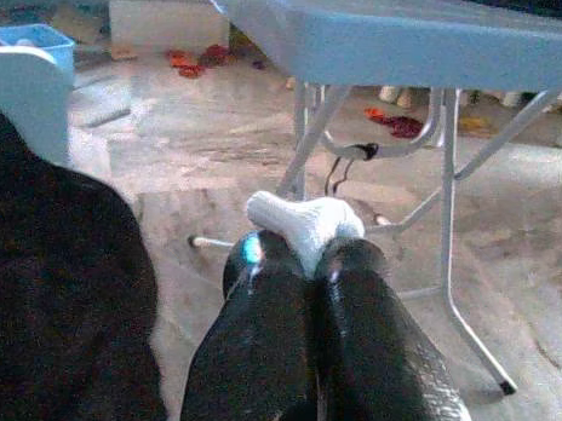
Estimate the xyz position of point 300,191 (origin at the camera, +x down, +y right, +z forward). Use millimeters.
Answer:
(-29, 32, 797)

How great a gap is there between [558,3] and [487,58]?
0.491ft

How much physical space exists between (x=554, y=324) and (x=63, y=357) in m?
1.19

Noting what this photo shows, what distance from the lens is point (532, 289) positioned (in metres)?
1.24

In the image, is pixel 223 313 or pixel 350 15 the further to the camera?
pixel 350 15

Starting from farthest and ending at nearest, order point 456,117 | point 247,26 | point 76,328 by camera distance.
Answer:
point 456,117
point 247,26
point 76,328

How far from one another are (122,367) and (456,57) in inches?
11.30

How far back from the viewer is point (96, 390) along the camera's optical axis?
25.6 centimetres

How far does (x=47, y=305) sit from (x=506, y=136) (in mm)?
788

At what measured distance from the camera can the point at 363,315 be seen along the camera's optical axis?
67 mm

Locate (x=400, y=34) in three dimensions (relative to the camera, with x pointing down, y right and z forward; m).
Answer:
(-0.110, 0.074, 0.314)

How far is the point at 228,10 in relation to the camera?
416mm

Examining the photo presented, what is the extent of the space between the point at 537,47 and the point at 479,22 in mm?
46

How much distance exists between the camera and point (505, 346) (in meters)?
1.07

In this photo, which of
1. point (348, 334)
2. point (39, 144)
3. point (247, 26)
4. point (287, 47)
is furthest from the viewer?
point (39, 144)

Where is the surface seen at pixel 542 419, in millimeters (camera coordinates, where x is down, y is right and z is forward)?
(399, 498, 934)

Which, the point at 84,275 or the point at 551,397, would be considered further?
the point at 551,397

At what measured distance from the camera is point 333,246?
3.44 inches

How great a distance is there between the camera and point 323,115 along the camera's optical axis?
0.59 metres

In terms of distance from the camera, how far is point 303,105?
0.76 m

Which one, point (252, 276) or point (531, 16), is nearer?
point (252, 276)

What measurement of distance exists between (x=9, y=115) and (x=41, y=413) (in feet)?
1.15

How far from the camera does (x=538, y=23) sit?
383 mm
